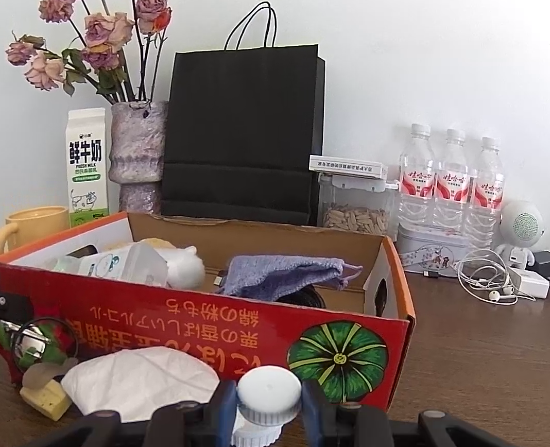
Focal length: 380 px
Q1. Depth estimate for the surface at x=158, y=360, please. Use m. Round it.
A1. approximately 0.22 m

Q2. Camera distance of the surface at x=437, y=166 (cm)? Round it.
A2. approximately 60 cm

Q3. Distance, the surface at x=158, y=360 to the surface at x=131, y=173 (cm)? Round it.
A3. approximately 49 cm

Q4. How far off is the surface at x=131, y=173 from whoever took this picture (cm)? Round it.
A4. approximately 64 cm

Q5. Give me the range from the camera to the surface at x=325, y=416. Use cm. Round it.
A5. approximately 9 cm

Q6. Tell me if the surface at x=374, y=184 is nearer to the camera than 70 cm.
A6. yes

